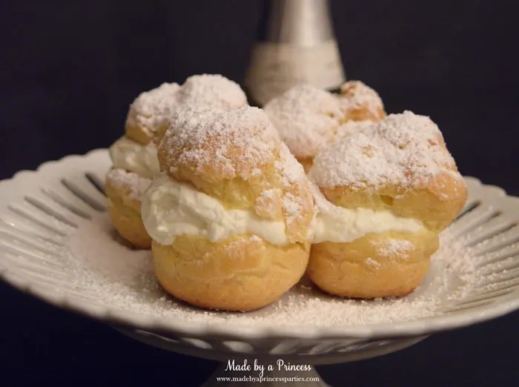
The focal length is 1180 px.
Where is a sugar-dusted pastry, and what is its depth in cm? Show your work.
Location: (228, 210)
Endpoints: (218, 111), (237, 310)
Size in pixels = sqrt((237 - 218)^2 + (310 - 111)^2) = 200 px
Actual size ≈ 8.0 cm
Distance from the camera = focal length * actual size / size in pixels = 1180 * 8.0 / 200 = 47.2 cm
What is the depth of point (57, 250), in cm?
52.7
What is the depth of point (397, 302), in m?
0.497
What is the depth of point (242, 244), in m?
0.468
